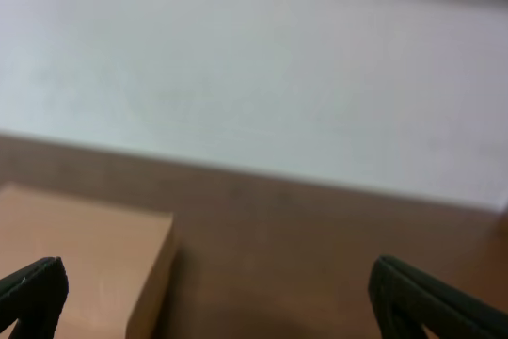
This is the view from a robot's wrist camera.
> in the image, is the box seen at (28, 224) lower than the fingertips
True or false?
False.
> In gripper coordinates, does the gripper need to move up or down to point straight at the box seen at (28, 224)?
Move the gripper down.
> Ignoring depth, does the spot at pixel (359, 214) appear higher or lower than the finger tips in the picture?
The spot at pixel (359, 214) is higher in the picture.
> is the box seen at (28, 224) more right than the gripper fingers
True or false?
False.
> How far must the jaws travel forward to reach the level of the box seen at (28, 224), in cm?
16.4 centimetres or so.
